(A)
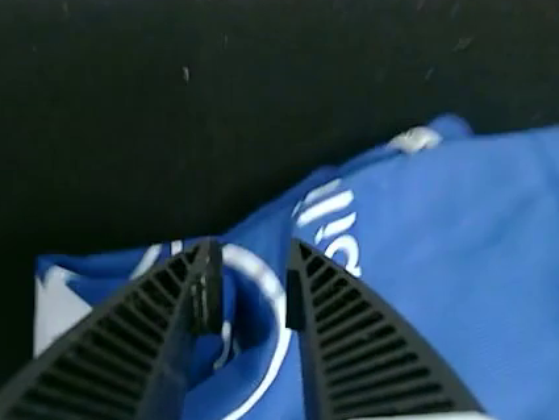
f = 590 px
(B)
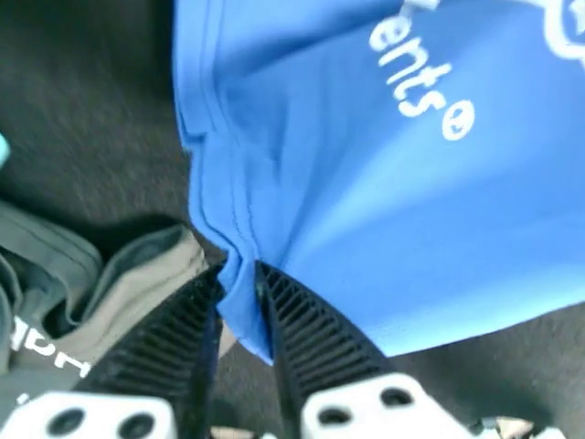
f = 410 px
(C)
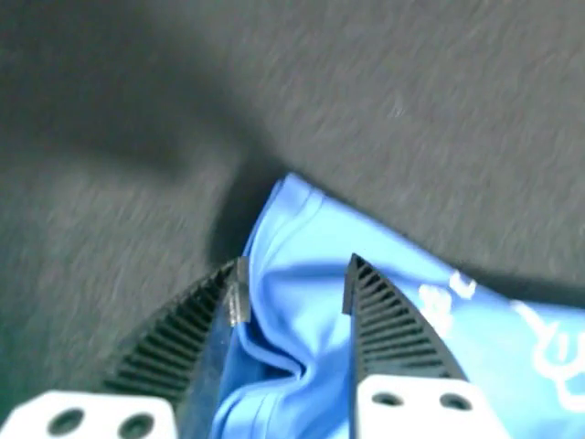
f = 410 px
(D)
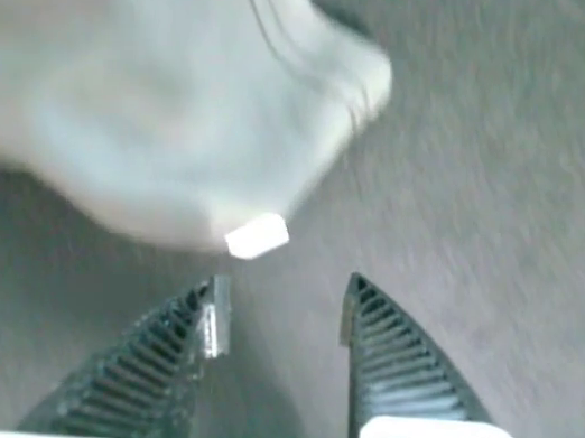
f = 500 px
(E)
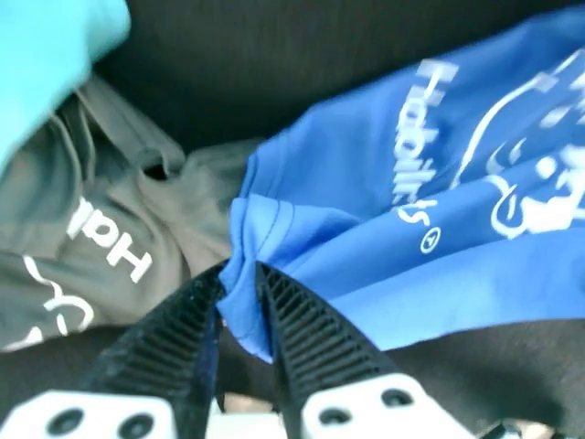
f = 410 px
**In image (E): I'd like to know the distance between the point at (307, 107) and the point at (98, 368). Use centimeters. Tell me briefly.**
roughly 15.1cm

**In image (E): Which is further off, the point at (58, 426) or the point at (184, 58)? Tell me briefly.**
The point at (184, 58) is further.

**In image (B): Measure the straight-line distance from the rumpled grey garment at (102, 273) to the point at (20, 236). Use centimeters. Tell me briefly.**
Roughly 4.0cm in a straight line.

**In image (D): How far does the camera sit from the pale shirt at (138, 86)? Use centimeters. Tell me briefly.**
Somewhere near 16.2cm.

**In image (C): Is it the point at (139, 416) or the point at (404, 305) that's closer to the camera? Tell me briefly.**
The point at (139, 416) is the nearer one.

